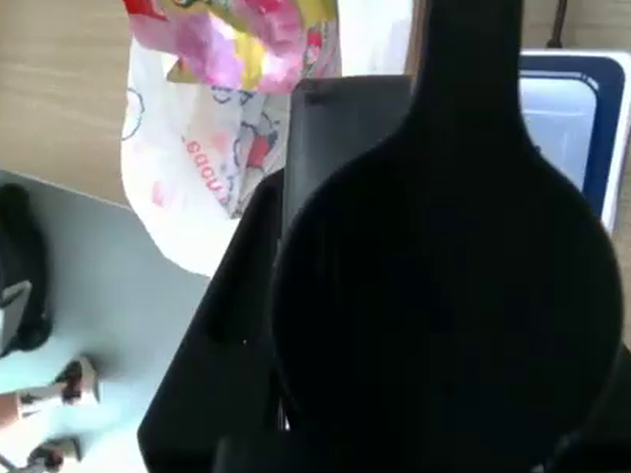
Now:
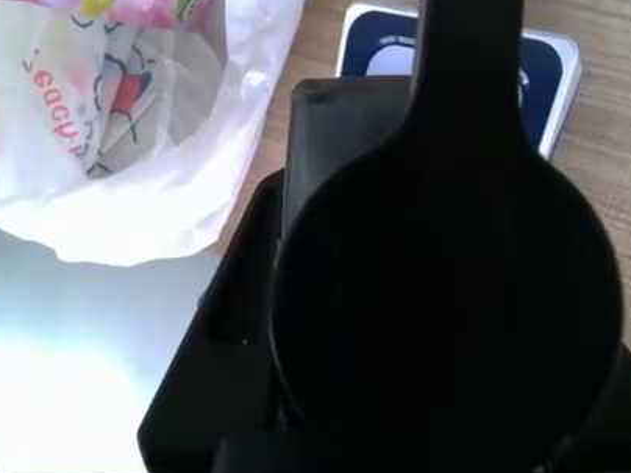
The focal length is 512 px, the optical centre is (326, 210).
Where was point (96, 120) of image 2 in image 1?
[236, 175]
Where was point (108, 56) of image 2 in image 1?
[243, 123]
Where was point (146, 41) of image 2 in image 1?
[271, 107]
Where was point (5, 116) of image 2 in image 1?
[172, 178]
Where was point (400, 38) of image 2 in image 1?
hidden
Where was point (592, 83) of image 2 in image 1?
out of view
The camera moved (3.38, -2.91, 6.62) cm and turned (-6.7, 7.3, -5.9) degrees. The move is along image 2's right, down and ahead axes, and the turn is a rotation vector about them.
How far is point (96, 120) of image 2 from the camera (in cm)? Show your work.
In image 1: (236, 175)
Lens distortion: small
Without the rotation = (236, 175) rotated by (6.7, -7.3, 5.9) degrees = (172, 99)
Disparity in x = 172 − 96 = 76 px
Pixels from centre = 172 − 326 = -154 px
Depth = (focal length × move right − pixels from centre × move ahead) / disparity = (512 × 3.38 − (-154) × 6.62) / 76 = (1730.56 − (-1019.48)) / 76 = 2750.04 / 76 = 36.2 cm
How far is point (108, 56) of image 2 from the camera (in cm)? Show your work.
In image 1: (243, 123)
Lens distortion: small
Without the rotation = (243, 123) rotated by (6.7, -7.3, 5.9) degrees = (184, 44)
Disparity in x = 184 − 108 = 76 px
Pixels from centre = 184 − 326 = -142 px
Depth = (focal length × move right − pixels from centre × move ahead) / disparity = (512 × 3.38 − (-142) × 6.62) / 76 = (1730.56 − (-940.04)) / 76 = 2670.6 / 76 = 35.1 cm
